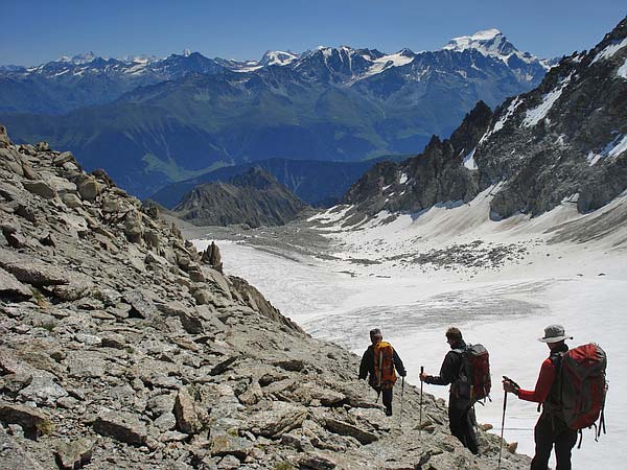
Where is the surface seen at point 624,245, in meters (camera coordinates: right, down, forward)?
(33.54, 1.18, 57.47)

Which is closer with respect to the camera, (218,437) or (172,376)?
(218,437)

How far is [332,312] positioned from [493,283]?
16.4 metres

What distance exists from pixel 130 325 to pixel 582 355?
26.0 ft

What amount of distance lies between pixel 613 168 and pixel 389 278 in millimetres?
38053

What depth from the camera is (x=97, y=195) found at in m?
19.1

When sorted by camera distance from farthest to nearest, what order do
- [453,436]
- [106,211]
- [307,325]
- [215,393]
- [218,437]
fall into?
[307,325] → [106,211] → [453,436] → [215,393] → [218,437]

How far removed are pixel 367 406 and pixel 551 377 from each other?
3174 millimetres

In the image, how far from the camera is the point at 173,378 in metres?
8.30

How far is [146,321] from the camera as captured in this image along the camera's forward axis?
11.0 metres

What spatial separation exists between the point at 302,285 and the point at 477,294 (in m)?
22.0

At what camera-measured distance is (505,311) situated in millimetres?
36094

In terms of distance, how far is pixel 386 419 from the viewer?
880cm

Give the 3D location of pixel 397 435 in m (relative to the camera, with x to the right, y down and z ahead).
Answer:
(1.32, 3.14, 8.35)

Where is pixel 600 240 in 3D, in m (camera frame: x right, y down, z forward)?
(34.35, 0.69, 63.78)

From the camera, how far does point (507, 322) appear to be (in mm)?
32594

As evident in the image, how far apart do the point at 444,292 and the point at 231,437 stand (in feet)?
141

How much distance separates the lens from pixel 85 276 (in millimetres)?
11742

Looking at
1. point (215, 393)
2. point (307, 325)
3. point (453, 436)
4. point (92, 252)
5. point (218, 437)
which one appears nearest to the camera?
point (218, 437)

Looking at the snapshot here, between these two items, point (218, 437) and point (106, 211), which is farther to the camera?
point (106, 211)

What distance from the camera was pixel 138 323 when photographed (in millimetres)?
10781

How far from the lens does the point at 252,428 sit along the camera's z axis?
7.11 meters

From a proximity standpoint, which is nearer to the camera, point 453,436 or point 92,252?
point 453,436
